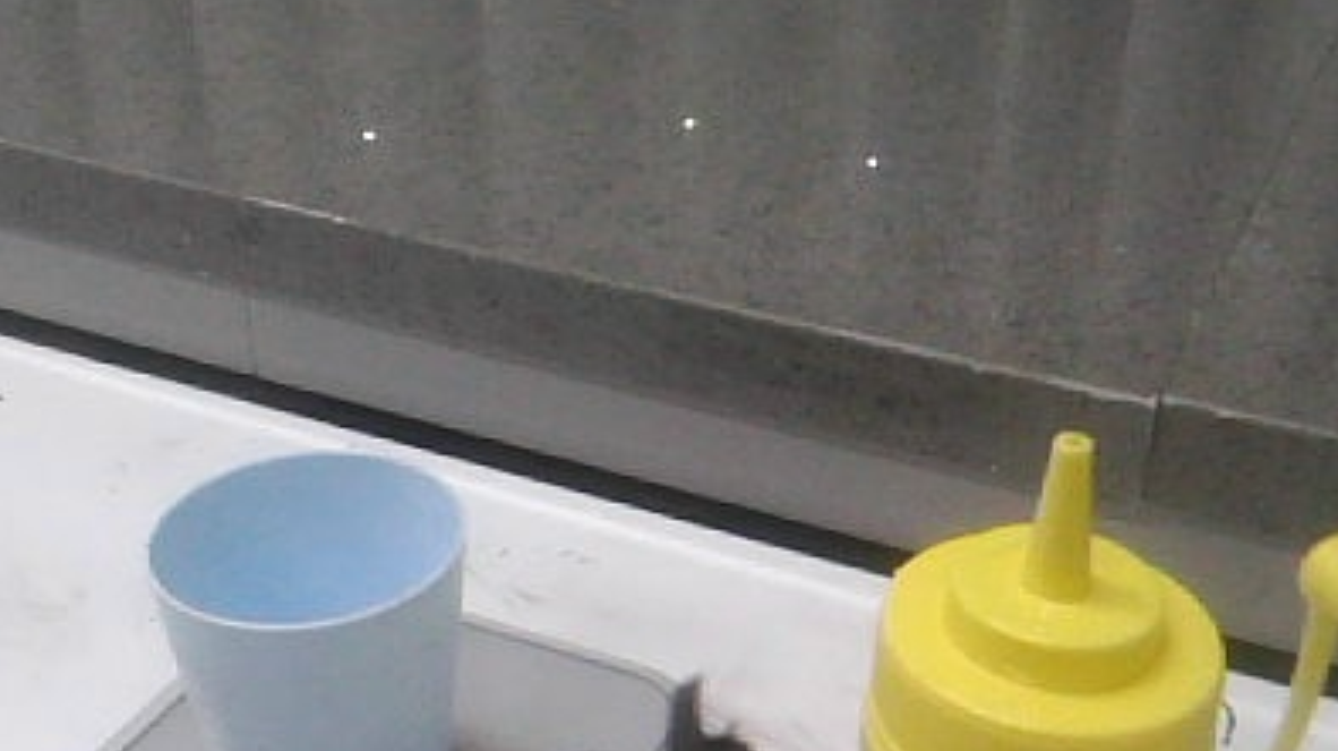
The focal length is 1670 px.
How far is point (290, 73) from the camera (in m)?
0.785
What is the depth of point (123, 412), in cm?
69.8
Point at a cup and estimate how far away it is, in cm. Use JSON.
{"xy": [314, 647], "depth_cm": 37.1}
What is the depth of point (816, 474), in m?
0.599
